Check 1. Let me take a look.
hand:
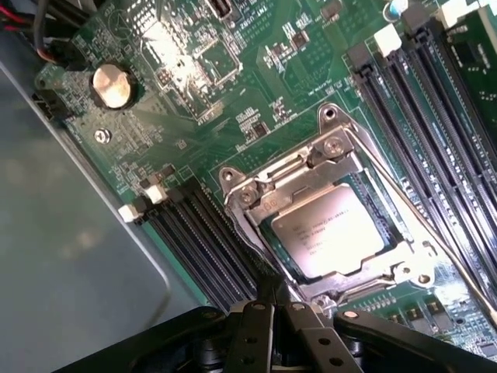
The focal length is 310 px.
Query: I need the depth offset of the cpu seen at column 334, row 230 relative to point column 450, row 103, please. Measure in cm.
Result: 2.5 cm, approximately.
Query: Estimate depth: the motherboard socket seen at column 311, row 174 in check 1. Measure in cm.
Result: Maybe 13.7 cm.
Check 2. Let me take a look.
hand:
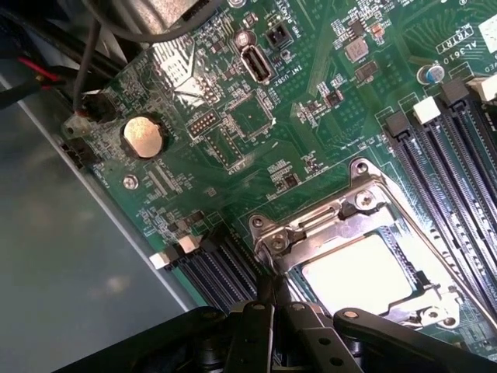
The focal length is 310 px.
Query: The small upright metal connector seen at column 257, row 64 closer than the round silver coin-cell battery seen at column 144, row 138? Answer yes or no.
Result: yes
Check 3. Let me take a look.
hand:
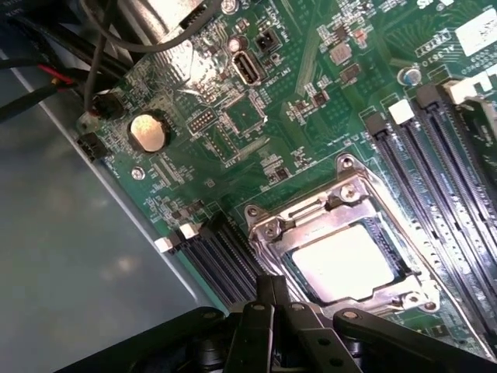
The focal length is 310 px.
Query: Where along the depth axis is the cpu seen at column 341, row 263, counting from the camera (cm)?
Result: Depth: 16.0 cm.
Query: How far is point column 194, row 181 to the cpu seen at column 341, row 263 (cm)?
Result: Somewhere around 9.1 cm.
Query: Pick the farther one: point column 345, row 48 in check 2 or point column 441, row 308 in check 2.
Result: Point column 441, row 308 in check 2 is the more distant one.
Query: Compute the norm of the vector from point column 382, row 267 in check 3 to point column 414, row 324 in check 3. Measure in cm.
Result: I'd say 4.9 cm.
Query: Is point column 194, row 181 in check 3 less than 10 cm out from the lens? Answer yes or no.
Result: no
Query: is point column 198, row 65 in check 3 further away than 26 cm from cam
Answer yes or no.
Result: no
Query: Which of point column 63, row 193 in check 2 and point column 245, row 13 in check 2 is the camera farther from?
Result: Point column 63, row 193 in check 2, by depth.
